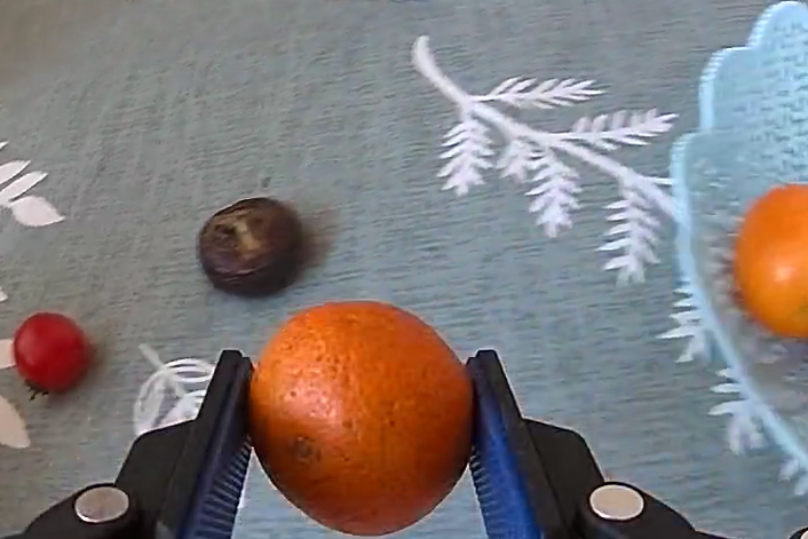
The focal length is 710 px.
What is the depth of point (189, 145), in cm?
32.8
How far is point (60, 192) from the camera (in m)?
0.327
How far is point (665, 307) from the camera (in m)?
0.203
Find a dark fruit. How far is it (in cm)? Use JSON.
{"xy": [248, 248], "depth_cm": 24.1}
